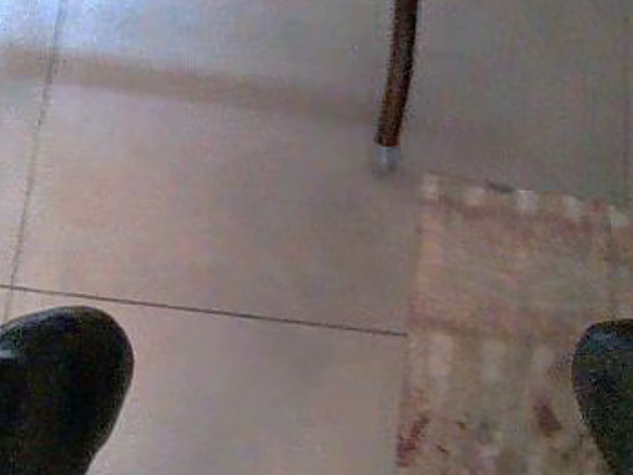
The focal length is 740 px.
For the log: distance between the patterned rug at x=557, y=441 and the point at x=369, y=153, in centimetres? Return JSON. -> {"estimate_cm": 32.1}
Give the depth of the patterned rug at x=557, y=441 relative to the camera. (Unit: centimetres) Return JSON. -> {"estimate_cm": 68.2}
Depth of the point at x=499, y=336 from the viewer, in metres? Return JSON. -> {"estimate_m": 0.695}
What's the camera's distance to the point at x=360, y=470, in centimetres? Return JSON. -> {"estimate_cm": 64.3}
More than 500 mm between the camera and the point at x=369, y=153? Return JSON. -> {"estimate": true}
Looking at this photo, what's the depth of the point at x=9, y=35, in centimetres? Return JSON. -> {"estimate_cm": 66.9}
